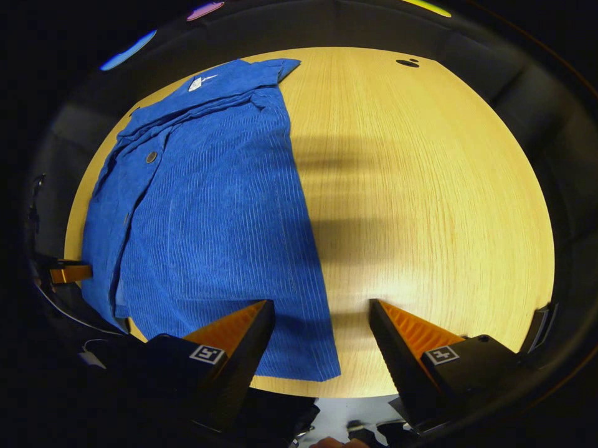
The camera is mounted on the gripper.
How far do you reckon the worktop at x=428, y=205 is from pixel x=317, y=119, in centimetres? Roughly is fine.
16 centimetres
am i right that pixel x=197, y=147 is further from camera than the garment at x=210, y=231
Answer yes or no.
yes
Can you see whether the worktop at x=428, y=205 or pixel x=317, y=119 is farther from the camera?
pixel x=317, y=119
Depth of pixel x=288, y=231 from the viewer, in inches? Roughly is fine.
6 inches
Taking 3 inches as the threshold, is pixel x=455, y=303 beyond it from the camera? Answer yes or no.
yes
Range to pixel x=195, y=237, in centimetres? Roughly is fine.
17 centimetres
